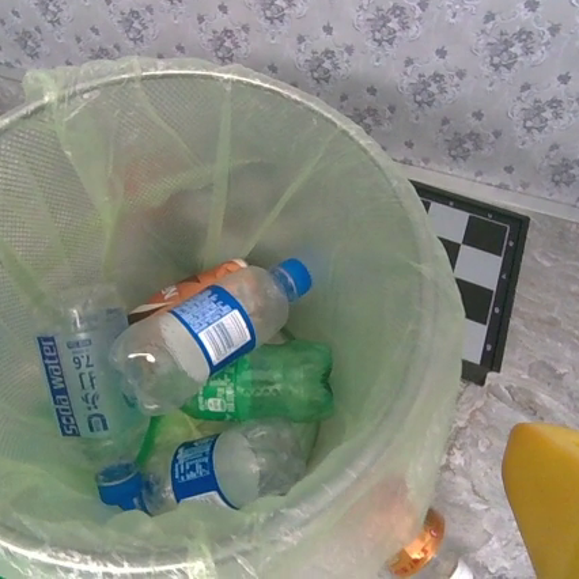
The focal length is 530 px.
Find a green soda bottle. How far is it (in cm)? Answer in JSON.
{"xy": [280, 381], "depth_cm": 39.1}
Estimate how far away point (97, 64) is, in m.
0.31
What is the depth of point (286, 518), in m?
0.18
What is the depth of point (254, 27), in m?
0.58
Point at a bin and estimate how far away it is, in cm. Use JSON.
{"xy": [137, 171], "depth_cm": 36.7}
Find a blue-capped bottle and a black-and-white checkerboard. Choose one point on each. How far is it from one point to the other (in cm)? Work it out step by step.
Blue-capped bottle: at (169, 354), depth ≈ 33.8 cm
Black-and-white checkerboard: at (483, 238), depth ≈ 53.3 cm
Difference across the image ≈ 30.1 cm
Depth difference = 53.3 − 33.8 = 19.5 cm
Straight-line distance = √(difference across the image² + depth difference²) = √(30.1² + 19.5²) = 35.9 cm
